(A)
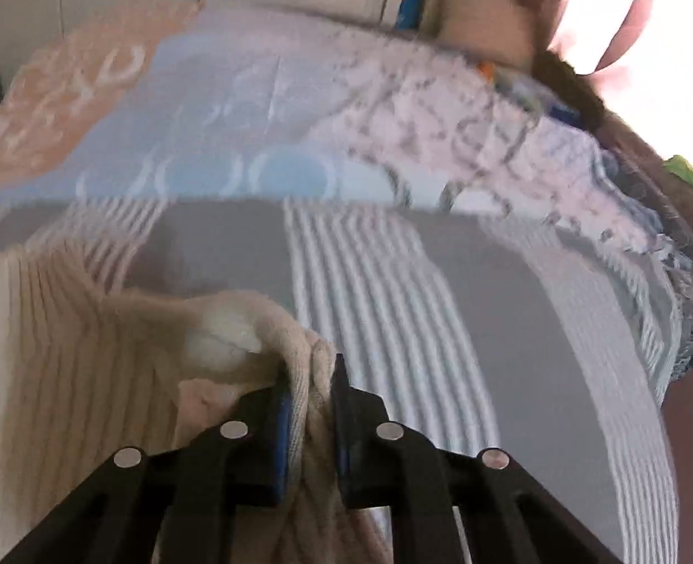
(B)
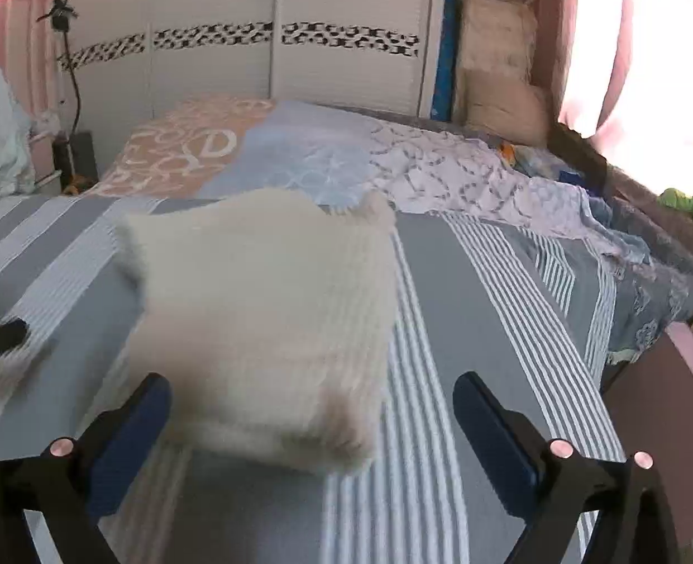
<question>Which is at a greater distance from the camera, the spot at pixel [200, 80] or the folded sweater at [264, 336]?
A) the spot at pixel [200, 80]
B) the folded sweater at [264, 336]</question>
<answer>A</answer>
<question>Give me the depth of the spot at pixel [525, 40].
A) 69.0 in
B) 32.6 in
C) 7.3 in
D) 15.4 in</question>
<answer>A</answer>
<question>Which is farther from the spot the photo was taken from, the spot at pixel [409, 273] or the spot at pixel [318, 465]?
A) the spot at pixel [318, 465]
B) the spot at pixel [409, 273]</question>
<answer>B</answer>
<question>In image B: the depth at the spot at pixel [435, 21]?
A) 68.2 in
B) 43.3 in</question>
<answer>A</answer>
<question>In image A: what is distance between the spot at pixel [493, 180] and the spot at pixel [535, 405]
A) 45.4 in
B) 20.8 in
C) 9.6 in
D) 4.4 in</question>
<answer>B</answer>
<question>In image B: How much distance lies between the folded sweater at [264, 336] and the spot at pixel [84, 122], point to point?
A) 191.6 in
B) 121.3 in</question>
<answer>B</answer>
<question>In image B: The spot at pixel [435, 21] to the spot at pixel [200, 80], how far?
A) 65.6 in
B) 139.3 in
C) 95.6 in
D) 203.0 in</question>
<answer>A</answer>
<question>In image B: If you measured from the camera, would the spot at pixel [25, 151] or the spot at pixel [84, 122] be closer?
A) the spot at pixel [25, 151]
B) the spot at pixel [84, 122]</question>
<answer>A</answer>
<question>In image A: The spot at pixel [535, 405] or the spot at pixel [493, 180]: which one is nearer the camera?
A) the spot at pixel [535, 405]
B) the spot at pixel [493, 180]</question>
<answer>A</answer>
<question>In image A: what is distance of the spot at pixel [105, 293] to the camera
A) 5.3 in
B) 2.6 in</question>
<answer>A</answer>
